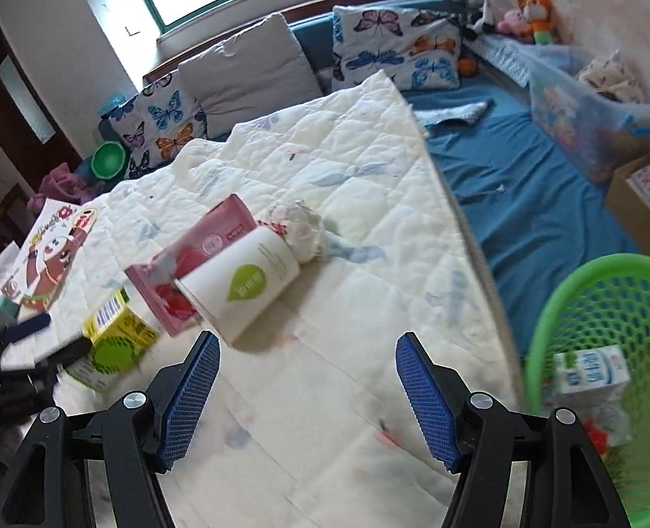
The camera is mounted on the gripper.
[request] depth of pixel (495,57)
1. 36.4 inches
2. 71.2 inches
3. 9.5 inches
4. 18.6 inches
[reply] 1. 36.4 inches
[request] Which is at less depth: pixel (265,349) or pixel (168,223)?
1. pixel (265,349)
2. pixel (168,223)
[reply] 1. pixel (265,349)
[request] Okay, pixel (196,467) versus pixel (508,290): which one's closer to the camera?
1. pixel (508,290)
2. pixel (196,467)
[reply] 2. pixel (196,467)
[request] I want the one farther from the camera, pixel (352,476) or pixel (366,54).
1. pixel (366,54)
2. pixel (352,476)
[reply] 1. pixel (366,54)
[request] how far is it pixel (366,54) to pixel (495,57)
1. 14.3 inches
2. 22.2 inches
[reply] 2. 22.2 inches
